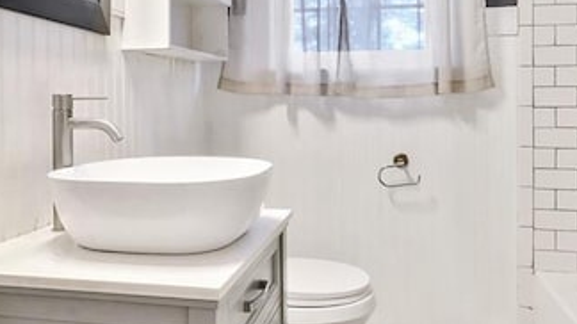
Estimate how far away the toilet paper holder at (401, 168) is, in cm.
225.0
